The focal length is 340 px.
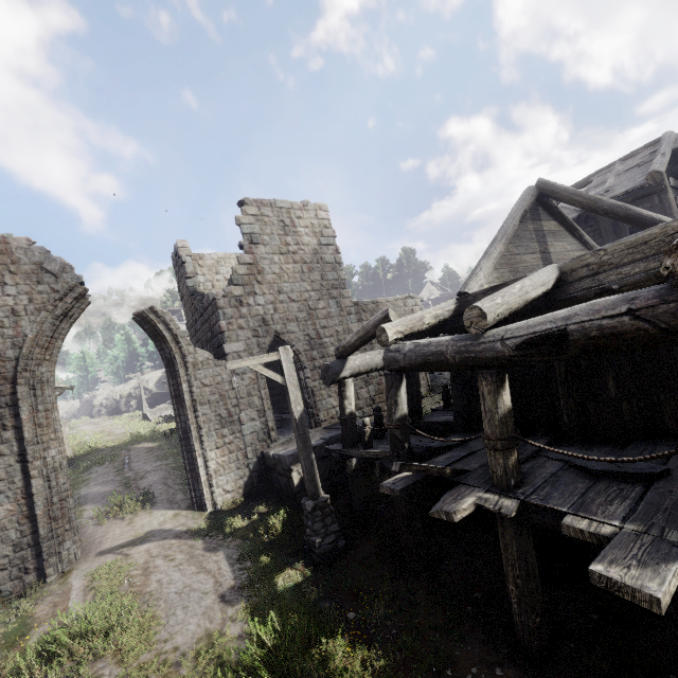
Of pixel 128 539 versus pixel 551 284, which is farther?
pixel 128 539

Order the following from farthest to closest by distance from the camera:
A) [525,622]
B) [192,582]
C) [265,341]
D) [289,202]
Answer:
[289,202]
[265,341]
[192,582]
[525,622]

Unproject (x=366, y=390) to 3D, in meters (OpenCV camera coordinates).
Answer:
(1.19, 2.26, 14.93)

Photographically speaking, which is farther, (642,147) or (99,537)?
(642,147)

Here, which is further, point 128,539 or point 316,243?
point 316,243

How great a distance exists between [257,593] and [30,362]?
27.7ft

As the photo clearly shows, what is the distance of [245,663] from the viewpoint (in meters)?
4.77

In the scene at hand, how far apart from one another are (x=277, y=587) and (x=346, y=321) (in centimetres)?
1040

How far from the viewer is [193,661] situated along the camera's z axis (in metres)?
5.41

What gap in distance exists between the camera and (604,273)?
5.29 meters

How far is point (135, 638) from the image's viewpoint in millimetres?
6094

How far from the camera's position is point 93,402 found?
5097cm

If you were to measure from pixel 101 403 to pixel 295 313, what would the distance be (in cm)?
5094

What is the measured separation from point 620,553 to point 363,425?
17.1ft

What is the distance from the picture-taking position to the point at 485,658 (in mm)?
4746

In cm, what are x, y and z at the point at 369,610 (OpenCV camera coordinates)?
(52, 472, 588)

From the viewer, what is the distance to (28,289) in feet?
31.3

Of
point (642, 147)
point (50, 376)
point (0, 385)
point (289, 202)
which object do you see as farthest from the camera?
point (642, 147)

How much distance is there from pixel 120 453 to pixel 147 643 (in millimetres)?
17216

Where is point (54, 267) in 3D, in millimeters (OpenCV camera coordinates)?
(-8292, -2085, 9883)

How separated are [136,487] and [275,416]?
6.37 metres

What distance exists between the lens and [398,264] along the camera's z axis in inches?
2793

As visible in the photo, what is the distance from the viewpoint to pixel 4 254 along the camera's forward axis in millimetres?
9430
